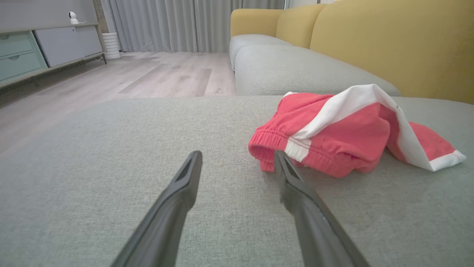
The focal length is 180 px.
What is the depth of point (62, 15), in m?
1.943
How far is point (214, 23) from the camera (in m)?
3.168
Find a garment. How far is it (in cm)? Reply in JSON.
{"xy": [333, 130], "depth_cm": 15.9}
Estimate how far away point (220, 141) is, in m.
0.249
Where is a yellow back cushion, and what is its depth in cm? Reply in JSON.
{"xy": [297, 19], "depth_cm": 171.4}
